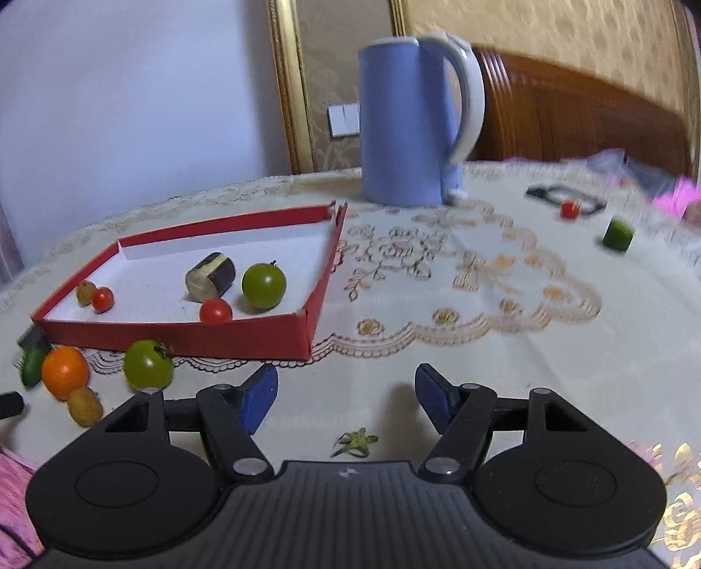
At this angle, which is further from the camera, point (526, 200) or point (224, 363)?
point (526, 200)

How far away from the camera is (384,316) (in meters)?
0.224

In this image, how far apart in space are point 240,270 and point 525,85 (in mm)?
1097

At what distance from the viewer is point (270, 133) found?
2.939 feet

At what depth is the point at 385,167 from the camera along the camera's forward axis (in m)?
0.398

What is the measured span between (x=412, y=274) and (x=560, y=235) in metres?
0.189

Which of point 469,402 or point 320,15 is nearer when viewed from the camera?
point 469,402

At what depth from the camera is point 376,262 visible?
290 millimetres

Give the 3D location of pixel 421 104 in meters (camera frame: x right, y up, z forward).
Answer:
(0.091, 0.226, 0.343)

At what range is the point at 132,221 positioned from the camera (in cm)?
56.3

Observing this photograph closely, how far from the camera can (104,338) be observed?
0.681ft

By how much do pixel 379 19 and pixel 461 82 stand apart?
68.1 cm

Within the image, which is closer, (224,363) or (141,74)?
(224,363)

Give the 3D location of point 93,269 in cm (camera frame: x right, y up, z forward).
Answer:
(-31.4, 2.7, 31.8)

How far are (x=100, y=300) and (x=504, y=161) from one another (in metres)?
1.065

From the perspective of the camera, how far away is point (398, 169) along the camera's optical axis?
0.389m

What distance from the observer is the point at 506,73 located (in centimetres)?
79.9

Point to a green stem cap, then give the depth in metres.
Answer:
(355,442), 0.142 metres
